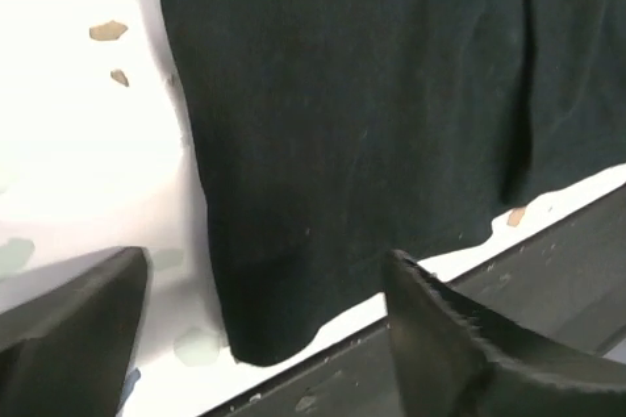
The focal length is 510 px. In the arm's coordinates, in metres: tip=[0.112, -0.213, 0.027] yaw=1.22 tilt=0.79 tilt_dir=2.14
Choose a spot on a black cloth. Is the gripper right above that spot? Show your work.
Black cloth: pixel (401, 30)
Going straight down, the gripper lands at: (238, 244)
Error right in the image ≈ 0.064 m
Error up in the image ≈ 0.066 m
Image right, in the arm's axes = (cos(yaw), sin(yaw)) = (cos(1.22), sin(1.22)) = (0.344, 0.939)
Image up, in the arm's axes = (-sin(yaw), cos(yaw)) = (-0.939, 0.344)
Move = error right * image right + error up * image up = 0.064 * (0.344, 0.939) + 0.066 * (-0.939, 0.344) = (-0.040, 0.083) m
New position = tip + move = (0.112, -0.213) + (-0.040, 0.083) = (0.072, -0.130) m
Distance to move = sqrt((-0.040)^2 + 0.083^2) = 0.092 m
Lined up (within 0.02 m)? 0.092 >= 0.02, so no
